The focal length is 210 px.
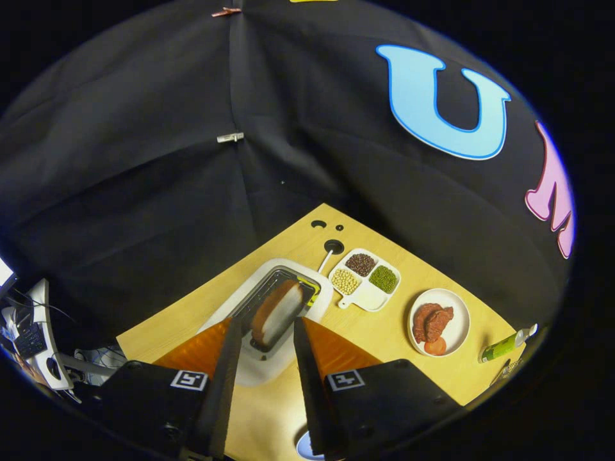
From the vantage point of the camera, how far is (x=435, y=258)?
1.928 feet

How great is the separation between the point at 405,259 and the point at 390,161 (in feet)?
1.063

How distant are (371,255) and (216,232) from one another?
27.28 inches

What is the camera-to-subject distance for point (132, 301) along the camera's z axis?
2.158 ft

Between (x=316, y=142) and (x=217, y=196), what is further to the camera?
(x=217, y=196)

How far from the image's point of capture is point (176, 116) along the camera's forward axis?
20.51 inches

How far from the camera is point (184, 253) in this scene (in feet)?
2.659

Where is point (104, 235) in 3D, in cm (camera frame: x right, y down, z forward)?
(-71.6, 1.2, 48.6)

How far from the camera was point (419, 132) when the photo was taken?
417 millimetres

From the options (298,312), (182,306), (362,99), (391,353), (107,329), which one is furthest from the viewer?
(107,329)

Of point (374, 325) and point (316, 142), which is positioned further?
point (316, 142)

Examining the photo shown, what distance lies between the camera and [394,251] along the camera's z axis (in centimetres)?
60.0

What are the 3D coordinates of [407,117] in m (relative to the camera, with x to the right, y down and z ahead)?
(0.268, -0.322, 0.410)

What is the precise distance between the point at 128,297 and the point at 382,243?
1.059 meters

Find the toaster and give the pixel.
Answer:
(276, 285)

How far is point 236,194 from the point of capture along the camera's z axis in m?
0.902

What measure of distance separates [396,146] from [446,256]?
0.401 meters

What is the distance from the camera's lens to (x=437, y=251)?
574 millimetres
